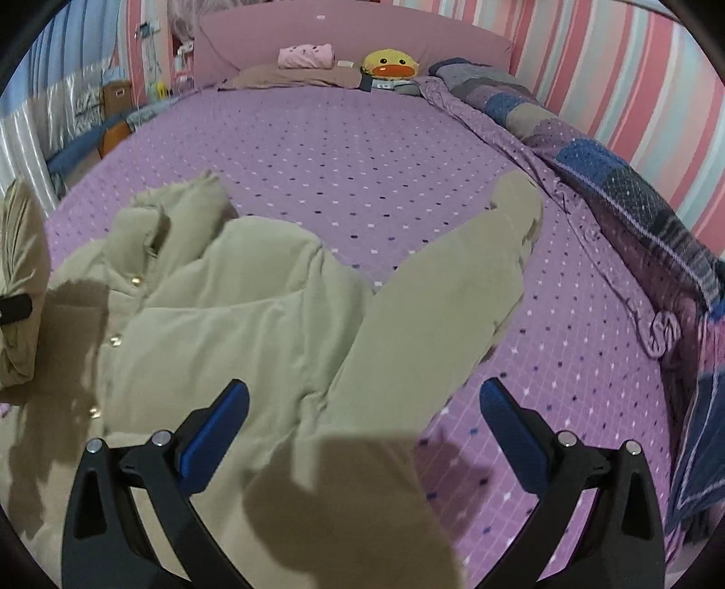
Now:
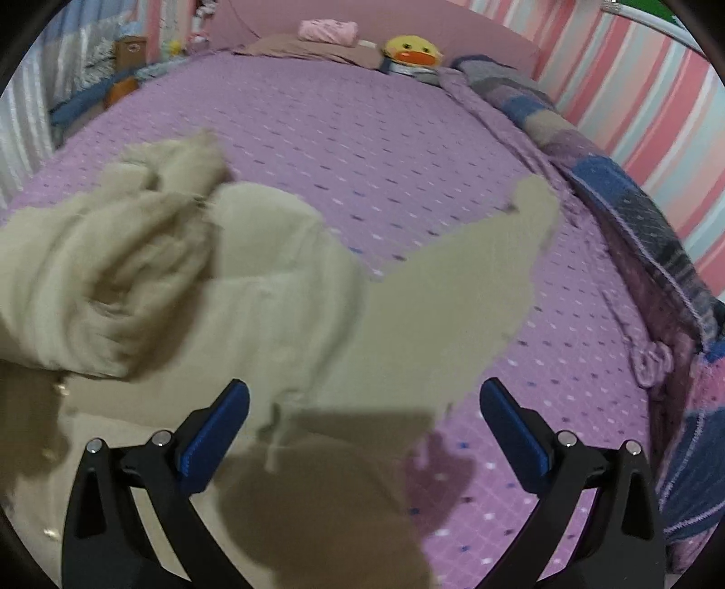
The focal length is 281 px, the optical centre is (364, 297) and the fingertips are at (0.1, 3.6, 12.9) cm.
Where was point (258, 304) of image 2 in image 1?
[273, 321]
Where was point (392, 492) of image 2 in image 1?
[407, 477]
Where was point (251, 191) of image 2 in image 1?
[256, 225]
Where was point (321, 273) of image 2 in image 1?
[326, 289]
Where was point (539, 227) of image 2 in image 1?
[526, 220]
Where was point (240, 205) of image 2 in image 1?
[248, 238]
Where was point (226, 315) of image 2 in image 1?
[245, 333]
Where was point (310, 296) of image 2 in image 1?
[318, 310]
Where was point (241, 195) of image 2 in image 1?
[248, 229]
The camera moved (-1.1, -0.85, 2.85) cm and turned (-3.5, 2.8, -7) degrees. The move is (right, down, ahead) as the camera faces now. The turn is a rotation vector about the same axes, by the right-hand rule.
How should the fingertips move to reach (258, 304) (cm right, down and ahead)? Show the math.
Same point in image 1: (273, 321)
Lens distortion: small
With the camera's turn undone = (273, 321) rotated by (3.5, -2.8, 7) degrees = (257, 292)
Disparity in y = 292 - 304 = -12 px
Pixels from centre = 292 - 297 = -5 px
Depth = (focal length × move down - pixels from centre × move ahead) / disparity = (281 × (-0.85) - (-5) × 2.85) / (-12) = (-238.85 - (-14.25)) / (-12) = -224.6 / (-12) = 18.7 cm
Right of the camera ≈ -7.5 cm
Down from the camera ≈ 0.5 cm
Offset = (right, down, depth) - fingertips = (-7.5, 0.5, 18.7) - (0.1, 3.6, 12.9) = (-7.6, -3.1, 5.8) cm
Would the fingertips close on that exact spot? no
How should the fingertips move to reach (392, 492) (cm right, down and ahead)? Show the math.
Same point in image 1: (407, 477)
Lens distortion: too large to triangulate
Depth by eye ≈ 14.1 cm
Right of the camera ≈ 1.7 cm
Down from the camera ≈ 11.9 cm
Offset = (right, down, depth) - fingertips = (1.7, 11.9, 14.1) - (0.1, 3.6, 12.9) = (1.6, 8.3, 1.2) cm
Would the fingertips close on that exact spot? no
